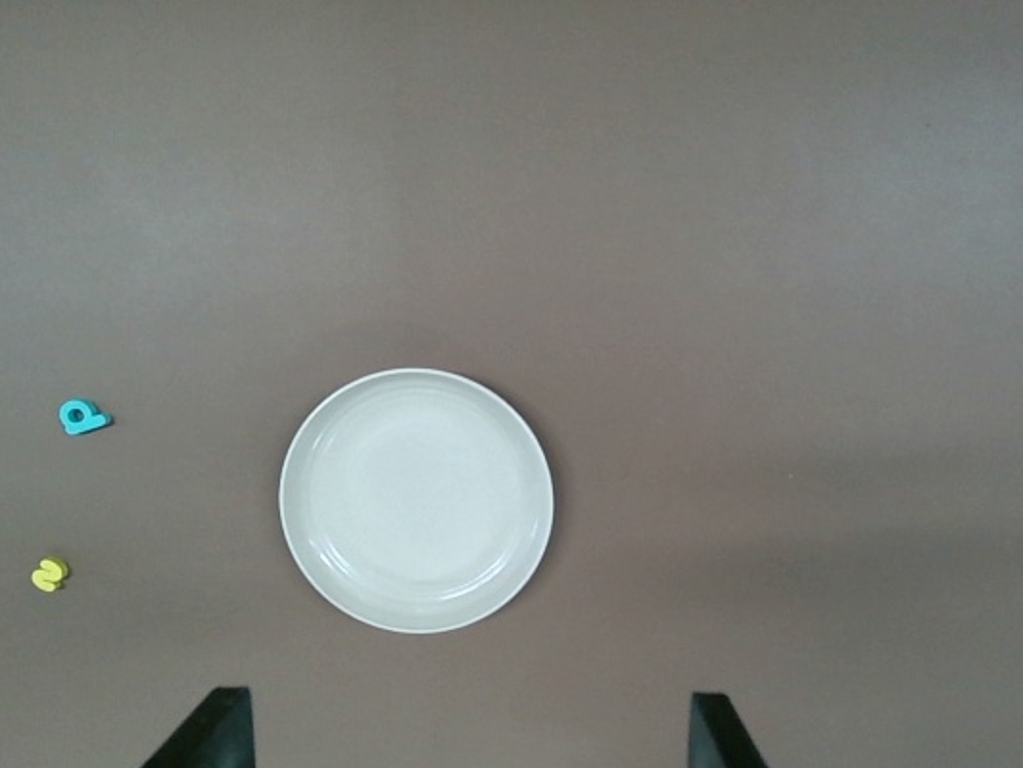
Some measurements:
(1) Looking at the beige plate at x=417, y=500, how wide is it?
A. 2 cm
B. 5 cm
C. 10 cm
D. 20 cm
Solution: D.
